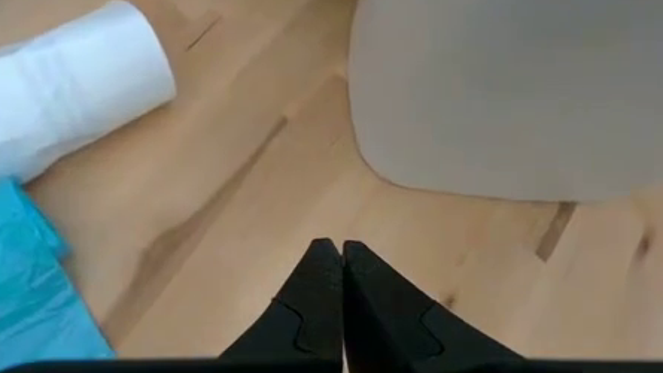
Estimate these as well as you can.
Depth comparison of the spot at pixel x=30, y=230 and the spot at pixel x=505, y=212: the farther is the spot at pixel x=505, y=212.
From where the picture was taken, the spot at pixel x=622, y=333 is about 30.1 cm away.
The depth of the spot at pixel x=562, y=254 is 30.8 cm.
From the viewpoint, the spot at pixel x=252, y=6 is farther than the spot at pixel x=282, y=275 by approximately 4.9 cm.
